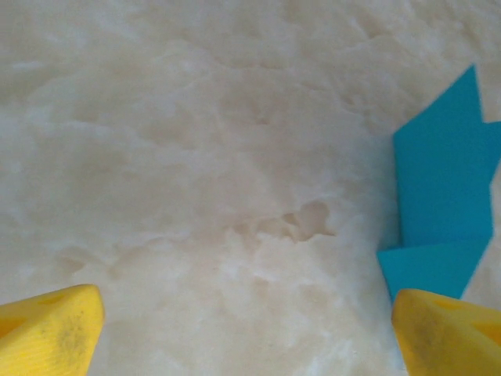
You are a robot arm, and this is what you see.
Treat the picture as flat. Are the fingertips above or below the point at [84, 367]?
above
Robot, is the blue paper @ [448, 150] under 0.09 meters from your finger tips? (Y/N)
N
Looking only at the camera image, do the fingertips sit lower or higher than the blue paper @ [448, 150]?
lower
